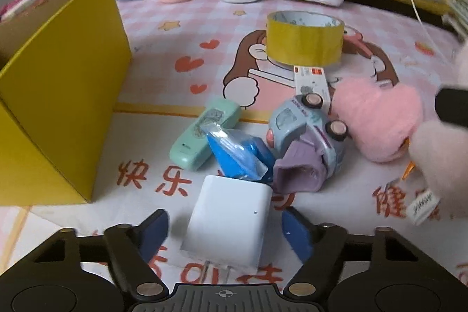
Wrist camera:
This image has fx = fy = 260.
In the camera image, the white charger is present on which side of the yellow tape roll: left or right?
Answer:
left
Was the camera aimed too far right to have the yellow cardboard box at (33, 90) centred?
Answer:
yes
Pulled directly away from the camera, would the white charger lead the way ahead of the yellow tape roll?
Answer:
no
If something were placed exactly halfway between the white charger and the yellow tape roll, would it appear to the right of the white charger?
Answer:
yes
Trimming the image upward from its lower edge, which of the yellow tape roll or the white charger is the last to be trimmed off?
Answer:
the yellow tape roll
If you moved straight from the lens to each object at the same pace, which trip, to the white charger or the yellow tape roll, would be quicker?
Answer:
the white charger
